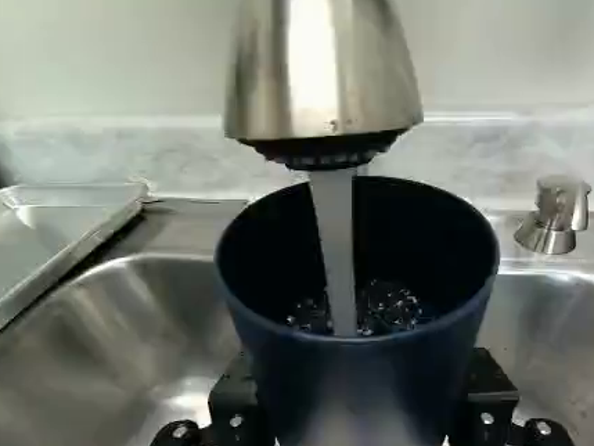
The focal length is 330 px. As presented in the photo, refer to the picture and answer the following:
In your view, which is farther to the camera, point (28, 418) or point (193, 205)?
point (193, 205)

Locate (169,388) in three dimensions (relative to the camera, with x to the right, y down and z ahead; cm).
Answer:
(-15.9, 20.8, 42.0)

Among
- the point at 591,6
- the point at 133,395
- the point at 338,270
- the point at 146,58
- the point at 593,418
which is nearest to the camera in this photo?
the point at 338,270

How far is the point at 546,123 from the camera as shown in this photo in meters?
0.313

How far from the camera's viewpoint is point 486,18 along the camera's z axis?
0.314 metres

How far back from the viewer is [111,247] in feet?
1.300

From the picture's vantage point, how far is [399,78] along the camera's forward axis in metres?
0.080

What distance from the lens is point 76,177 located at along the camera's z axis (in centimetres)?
51.7

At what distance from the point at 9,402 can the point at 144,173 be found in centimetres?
28.6

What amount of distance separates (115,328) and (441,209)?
0.376 m

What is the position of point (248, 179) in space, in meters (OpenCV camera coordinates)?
(-0.057, -0.051, 0.443)

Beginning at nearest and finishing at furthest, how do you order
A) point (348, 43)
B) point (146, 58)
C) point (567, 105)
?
1. point (348, 43)
2. point (567, 105)
3. point (146, 58)

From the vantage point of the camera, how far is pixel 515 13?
30.4 centimetres

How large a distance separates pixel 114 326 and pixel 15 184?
0.281 meters

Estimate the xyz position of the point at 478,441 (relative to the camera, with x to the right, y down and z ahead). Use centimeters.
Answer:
(6.1, 7.4, 9.3)

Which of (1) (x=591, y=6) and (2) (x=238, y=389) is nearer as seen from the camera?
(2) (x=238, y=389)

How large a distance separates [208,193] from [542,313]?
1.350 ft

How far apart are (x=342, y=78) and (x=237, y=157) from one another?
370 mm

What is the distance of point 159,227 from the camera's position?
420mm

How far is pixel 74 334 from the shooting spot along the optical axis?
1.130 ft

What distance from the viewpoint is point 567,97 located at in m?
0.320

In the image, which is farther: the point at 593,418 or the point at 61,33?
the point at 61,33

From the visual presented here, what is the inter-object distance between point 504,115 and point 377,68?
326mm
